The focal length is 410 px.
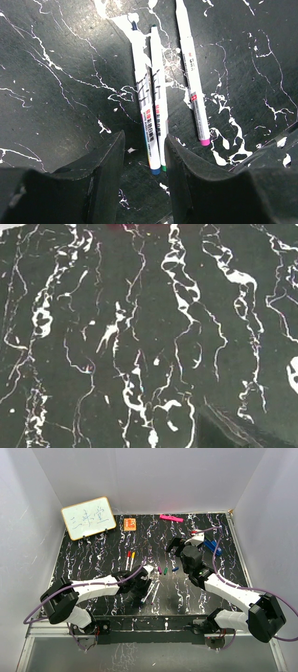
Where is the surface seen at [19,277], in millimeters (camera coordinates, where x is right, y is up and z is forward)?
(-164, 74, 511)

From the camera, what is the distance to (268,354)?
378mm

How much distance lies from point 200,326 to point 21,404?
0.641 feet

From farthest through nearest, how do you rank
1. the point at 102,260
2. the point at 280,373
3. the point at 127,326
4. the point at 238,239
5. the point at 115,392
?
the point at 102,260
the point at 238,239
the point at 127,326
the point at 115,392
the point at 280,373

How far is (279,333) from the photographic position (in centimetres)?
38.7

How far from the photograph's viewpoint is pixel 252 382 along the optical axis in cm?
36.6

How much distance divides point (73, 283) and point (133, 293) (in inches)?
3.10

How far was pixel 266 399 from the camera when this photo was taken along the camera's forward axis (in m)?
0.355

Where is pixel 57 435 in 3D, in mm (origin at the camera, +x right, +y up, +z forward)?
(-87, -94, 378)

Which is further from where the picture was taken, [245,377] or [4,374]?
[4,374]

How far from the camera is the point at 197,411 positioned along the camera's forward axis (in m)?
0.362

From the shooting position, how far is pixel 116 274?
474 mm

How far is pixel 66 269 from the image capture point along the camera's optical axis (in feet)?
1.636

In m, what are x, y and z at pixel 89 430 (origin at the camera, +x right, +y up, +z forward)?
(-0.055, -0.088, 0.374)

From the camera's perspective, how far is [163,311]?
1.412ft

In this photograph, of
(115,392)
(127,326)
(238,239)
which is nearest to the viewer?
(115,392)

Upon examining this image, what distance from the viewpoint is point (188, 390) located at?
375 mm

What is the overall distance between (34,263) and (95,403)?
22.6cm

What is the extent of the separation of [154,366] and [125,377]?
0.029 m

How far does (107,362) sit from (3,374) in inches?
4.69

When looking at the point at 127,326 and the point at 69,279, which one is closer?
the point at 127,326

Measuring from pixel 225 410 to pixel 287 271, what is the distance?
0.157 meters

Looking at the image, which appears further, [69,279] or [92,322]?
[69,279]
